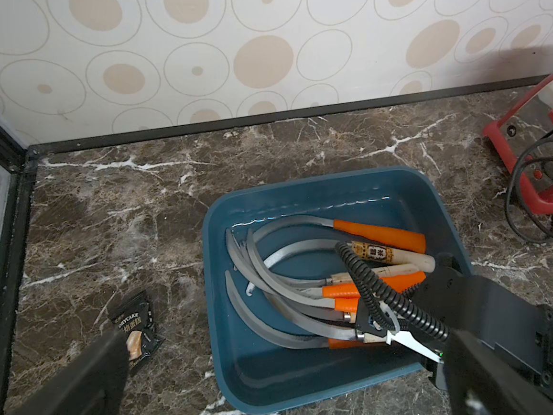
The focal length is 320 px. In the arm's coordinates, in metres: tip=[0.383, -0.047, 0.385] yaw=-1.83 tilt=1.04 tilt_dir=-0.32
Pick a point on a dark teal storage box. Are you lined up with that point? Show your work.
Dark teal storage box: at (279, 366)
Where the gripper would land if lowered straight down: (258, 375)
Gap right in the image ~ 0.026 m
Gap up in the image ~ 0.010 m
Image right, in the arm's axes = (cos(yaw), sin(yaw)) = (cos(-1.83), sin(-1.83)) = (-0.256, -0.967)
Image up, in the arm's axes = (-sin(yaw), cos(yaw)) = (0.967, -0.256)
Move = gap right * image right + gap up * image up = 0.026 * (-0.256, -0.967) + 0.010 * (0.967, -0.256) = (0.003, -0.028) m
Target = tip + move = (0.383, -0.047) + (0.003, -0.028) = (0.386, -0.075) m
Length of the move = sqrt(0.003**2 + (-0.028)**2) = 0.028 m
Lined up (within 0.02 m)? 0.028 >= 0.02, so no
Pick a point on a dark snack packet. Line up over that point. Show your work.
Dark snack packet: at (135, 328)
Where the gripper would land if lowered straight down: (258, 375)
Gap right in the image ~ -0.157 m
Gap up in the image ~ 0.048 m
Image right, in the arm's axes = (cos(yaw), sin(yaw)) = (cos(-1.83), sin(-1.83)) = (-0.256, -0.967)
Image up, in the arm's axes = (-sin(yaw), cos(yaw)) = (0.967, -0.256)
Move = gap right * image right + gap up * image up = -0.157 * (-0.256, -0.967) + 0.048 * (0.967, -0.256) = (0.087, 0.140) m
Target = tip + move = (0.383, -0.047) + (0.087, 0.140) = (0.470, 0.093) m
Length of the move = sqrt(0.087**2 + 0.140**2) = 0.165 m
Already lined up (within 0.02 m)? 0.165 >= 0.02, so no
